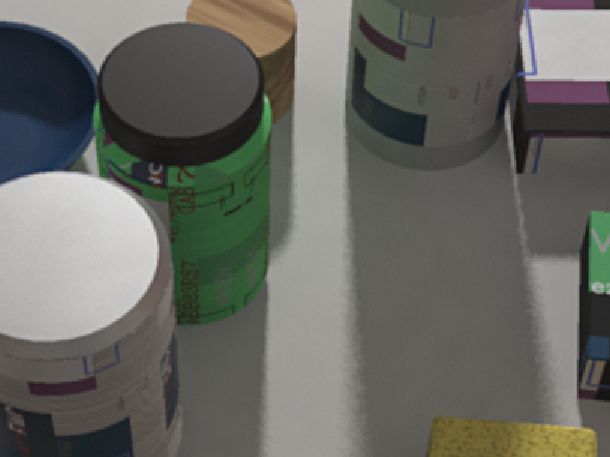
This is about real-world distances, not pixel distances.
distance the point at (534, 24) and the point at (336, 50)
Answer in a sentence.
The straight-line distance between the point at (534, 24) and the point at (336, 50) is 3.4 inches.
depth of the point at (6, 450)
Answer in a sentence.
The estimated depth of the point at (6, 450) from the camera is 22.1 inches.
Relative to the point at (233, 146), how far back does the point at (9, 62) sit? Answer in a sentence.
Seen from the camera, the point at (9, 62) lies further off than the point at (233, 146) by about 5.6 inches.
Find the depth of the point at (373, 80). Answer in a sentence.
Along the camera's viewing axis, the point at (373, 80) is 26.4 inches out.
depth from camera for the point at (495, 131)
Answer in a sentence.
The camera sees the point at (495, 131) at a depth of 27.6 inches.
Give the depth of the point at (336, 50) relative to the camera. Answer in a sentence.
Looking through the camera, the point at (336, 50) is about 29.1 inches away.
From the camera, how far is the point at (534, 24)? Answer in a sentence.
Seen from the camera, the point at (534, 24) lies at a depth of 28.1 inches.
